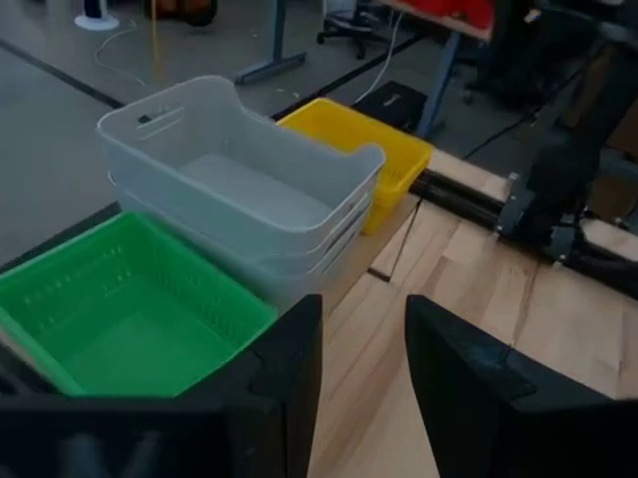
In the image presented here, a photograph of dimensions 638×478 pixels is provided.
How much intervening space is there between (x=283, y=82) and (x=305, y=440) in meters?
3.262

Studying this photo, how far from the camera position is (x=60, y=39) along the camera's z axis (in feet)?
10.019

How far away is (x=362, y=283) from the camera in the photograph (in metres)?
0.607

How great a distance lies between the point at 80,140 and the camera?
2240mm

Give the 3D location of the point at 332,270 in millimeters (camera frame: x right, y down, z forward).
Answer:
(12, 26, 364)

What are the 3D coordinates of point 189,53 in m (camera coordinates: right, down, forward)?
(-0.953, -1.368, 3.201)

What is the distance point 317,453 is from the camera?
0.425m

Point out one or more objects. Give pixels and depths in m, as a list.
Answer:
- green basket [122, 312]: 0.338 m

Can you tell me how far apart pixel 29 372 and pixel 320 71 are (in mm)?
3367

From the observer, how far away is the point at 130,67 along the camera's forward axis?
292.3cm

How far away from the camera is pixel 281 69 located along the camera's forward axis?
325.9 cm

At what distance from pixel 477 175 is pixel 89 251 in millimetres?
741

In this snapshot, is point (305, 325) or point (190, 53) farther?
point (190, 53)

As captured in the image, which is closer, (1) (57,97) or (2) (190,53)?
(1) (57,97)

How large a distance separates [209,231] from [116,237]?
0.083 meters

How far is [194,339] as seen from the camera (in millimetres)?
332

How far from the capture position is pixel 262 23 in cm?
385.6

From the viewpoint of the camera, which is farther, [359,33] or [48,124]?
[359,33]
